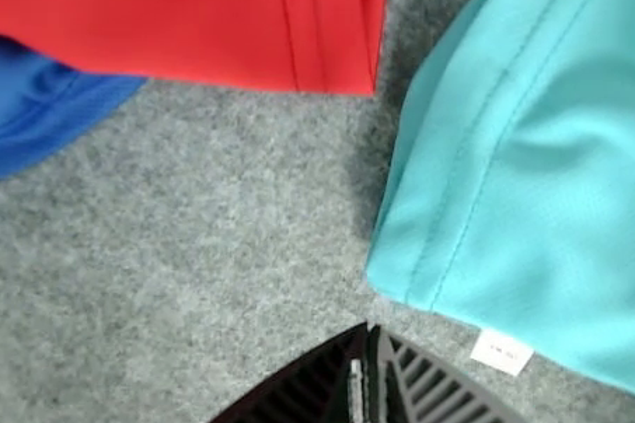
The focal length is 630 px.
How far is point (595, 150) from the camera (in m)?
0.157
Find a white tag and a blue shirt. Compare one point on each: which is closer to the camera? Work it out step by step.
White tag: pixel (499, 355), depth: about 18.4 cm
Blue shirt: pixel (9, 108), depth: about 15.1 cm
Compare the depths: 15.1 < 18.4
Closer: blue shirt
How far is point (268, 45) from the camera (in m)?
0.152
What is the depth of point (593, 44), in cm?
15.5
